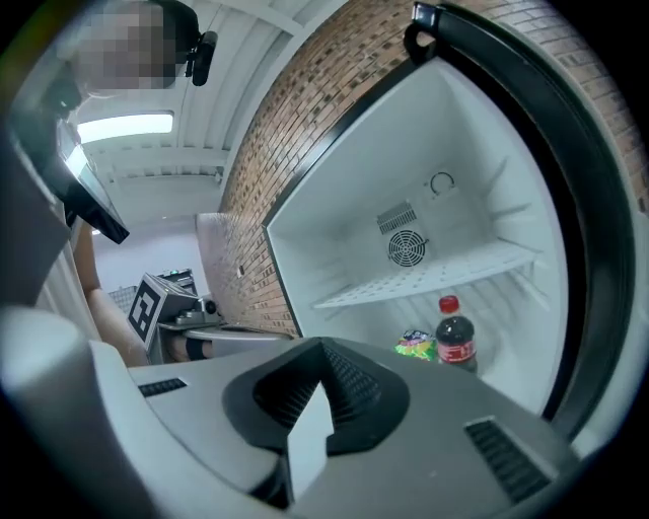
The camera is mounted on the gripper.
[request] I'd like to know which is nearer the camera: the red cap at pixel [448, 304] or the green snack bag at pixel [416, 346].
[reply] Looks like the red cap.
[request] I need the actual distance from the red cap at pixel [448, 304] to the green snack bag at pixel [416, 346], not the on-screen one.
[reply] They're about 15.2 cm apart.
[request] Guess how far the spot at [341, 247] is from the lens.
[reply] Maybe 40.6 cm.
[request] Relative to the camera, is the spot at [276, 207] nearer than the spot at [220, 203]?
[reply] yes
[request] The spot at [235, 190] vs the spot at [196, 353]: is the first one farther from the camera?
[reply] yes
[request] What's the depth to the spot at [250, 274]?
[reply] I'd estimate 130.4 cm.
[request] In this picture, how far from the camera is the spot at [188, 205]?
[reply] Depth: 153.4 cm.
